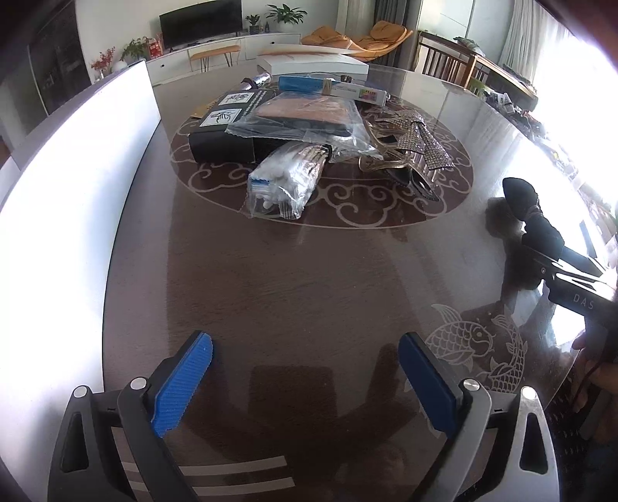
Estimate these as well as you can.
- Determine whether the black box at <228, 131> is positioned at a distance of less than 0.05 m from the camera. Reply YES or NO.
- NO.
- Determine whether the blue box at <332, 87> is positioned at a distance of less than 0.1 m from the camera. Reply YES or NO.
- NO.
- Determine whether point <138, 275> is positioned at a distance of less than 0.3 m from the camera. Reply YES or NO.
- YES.
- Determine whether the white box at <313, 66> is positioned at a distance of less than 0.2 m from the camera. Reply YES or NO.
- NO.
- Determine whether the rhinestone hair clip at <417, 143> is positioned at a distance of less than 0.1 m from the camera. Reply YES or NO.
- NO.
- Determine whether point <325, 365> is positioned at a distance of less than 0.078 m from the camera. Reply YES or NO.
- NO.
